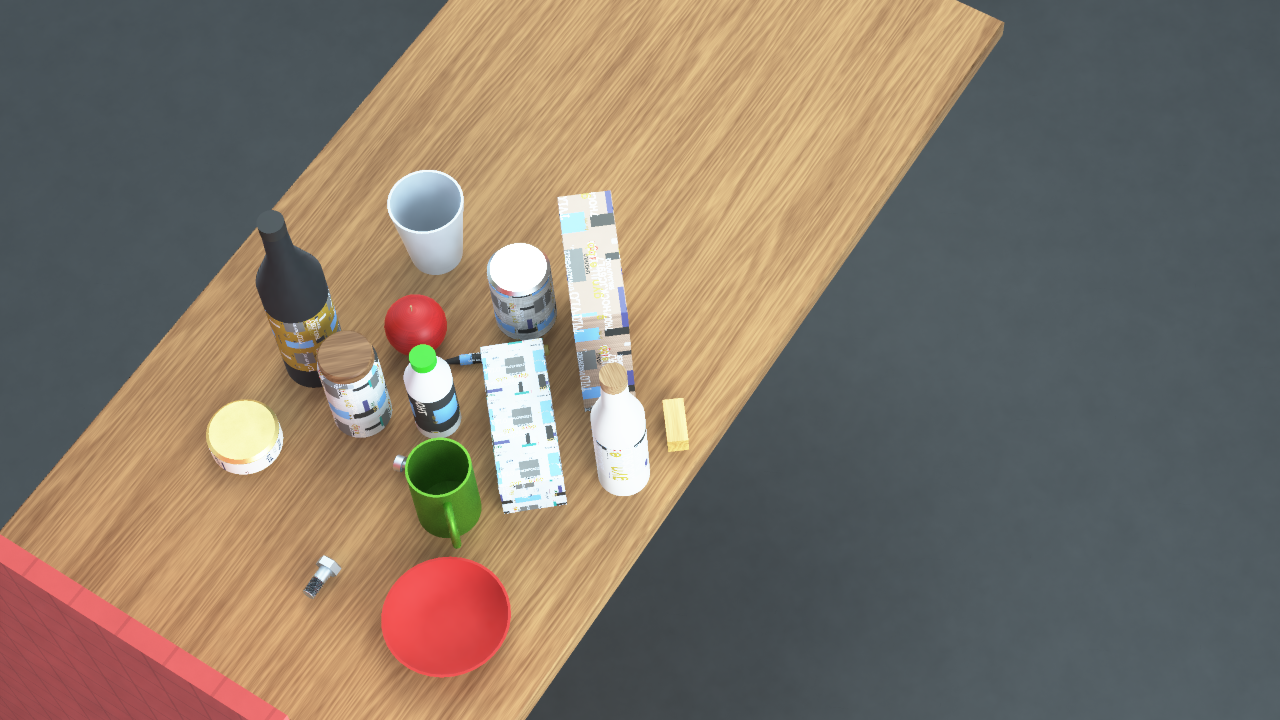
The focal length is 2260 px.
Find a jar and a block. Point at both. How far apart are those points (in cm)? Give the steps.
Jar: pixel (354, 384), depth ~ 253.1 cm
Block: pixel (675, 424), depth ~ 260.2 cm
Offset across the image ~ 36.3 cm
Depth offset = 260.2 - 253.1 = 7.1 cm
Distance = sqrt(offset across the image**2 + depth offset**2) = sqrt(36.3**2 + 7.1**2) = 37.0 cm
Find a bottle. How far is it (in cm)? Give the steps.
Pixel: (294, 299)
Edges: (264, 309), (327, 286)
Span in the image = sqrt((327 - 264)**2 + (309 - 286)**2) = 67 px
Real span ~ 7.4 cm
Distance from the camera = focal length * real span / span in the image = 2260 * 7.4 / 67 = 249.6 cm
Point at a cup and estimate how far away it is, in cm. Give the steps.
Pixel: (429, 219)
Edges: (425, 170), (425, 272)
Span in the image = 272 - 170 = 102 px
Real span ~ 12.4 cm
Distance from the camera = focal length * real span / span in the image = 2260 * 12.4 / 102 = 274.7 cm
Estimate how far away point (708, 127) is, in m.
2.836
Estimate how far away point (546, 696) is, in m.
3.426
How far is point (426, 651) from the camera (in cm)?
249.9
